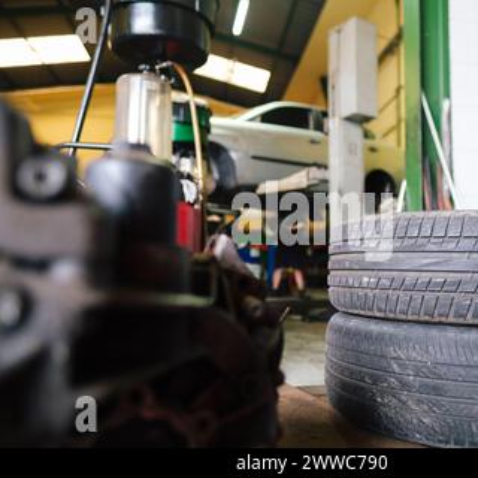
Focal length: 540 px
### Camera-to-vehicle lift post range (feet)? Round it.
15

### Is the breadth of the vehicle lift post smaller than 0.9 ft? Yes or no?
no

